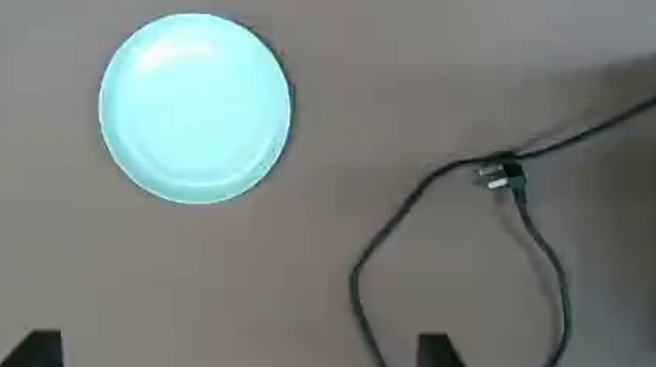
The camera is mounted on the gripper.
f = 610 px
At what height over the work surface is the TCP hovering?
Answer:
17.9 inches
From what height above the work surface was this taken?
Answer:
23.6 inches
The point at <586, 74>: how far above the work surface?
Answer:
0.0 inches
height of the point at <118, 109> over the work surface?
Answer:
0.6 inches
